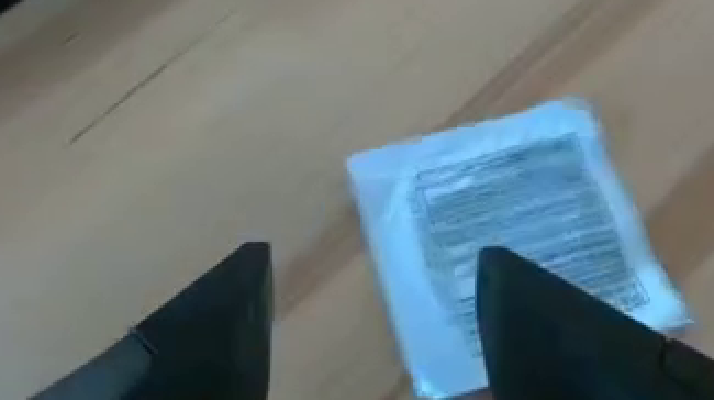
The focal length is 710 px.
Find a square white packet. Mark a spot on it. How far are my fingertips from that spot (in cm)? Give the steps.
Where the fingertips would meet: at (387, 286), depth ≈ 11.0 cm
Square white packet: at (504, 183), depth ≈ 15.5 cm
Ahead = object depth - fingertip depth = 15.5 - 11.0 = 4.5 cm
Right of the fingertips ≈ 3.0 cm
Down from the fingertips ≈ -1.4 cm
Total distance = sqrt(ahead^2 + right^2 + down^2) = sqrt(4.5^2 + 3.0^2 + (-1.4)^2) = 5.6 cm
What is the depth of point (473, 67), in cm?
16.9
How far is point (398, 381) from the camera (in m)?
0.143
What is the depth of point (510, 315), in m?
0.092
